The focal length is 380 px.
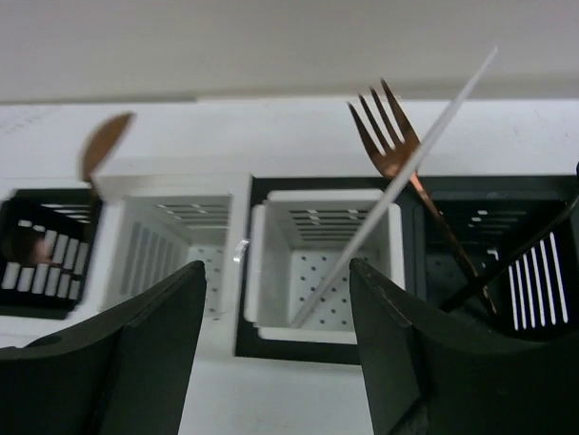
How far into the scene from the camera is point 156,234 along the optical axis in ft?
0.93

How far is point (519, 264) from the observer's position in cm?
25.7

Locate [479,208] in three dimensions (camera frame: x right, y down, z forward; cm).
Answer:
(11.1, -0.5, 21.9)

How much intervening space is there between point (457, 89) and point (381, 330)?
1.181 feet

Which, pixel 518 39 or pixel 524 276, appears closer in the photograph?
pixel 524 276

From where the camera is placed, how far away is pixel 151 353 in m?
0.09

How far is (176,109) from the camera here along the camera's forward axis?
16.99 inches

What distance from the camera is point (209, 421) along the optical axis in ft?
1.03

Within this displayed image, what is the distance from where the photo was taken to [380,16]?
1.014 ft

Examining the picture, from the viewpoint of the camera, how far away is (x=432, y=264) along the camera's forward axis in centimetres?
30.4

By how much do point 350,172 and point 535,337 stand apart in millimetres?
205

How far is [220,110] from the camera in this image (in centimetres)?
42.1

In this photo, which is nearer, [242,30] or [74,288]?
[74,288]

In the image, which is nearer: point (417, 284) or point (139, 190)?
point (417, 284)

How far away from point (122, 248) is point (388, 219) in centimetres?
16.8

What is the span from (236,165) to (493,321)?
10.71 inches

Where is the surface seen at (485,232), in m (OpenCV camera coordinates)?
(0.134, 0.010, 0.256)

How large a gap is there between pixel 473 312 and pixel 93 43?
16.46 inches

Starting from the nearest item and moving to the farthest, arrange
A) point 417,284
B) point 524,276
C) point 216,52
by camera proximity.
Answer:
point 417,284
point 524,276
point 216,52

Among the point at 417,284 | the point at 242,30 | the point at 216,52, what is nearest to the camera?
the point at 417,284

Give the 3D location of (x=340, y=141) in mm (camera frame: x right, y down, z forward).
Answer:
(52, -77, 384)

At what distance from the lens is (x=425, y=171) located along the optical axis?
358mm

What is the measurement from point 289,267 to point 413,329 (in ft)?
0.78
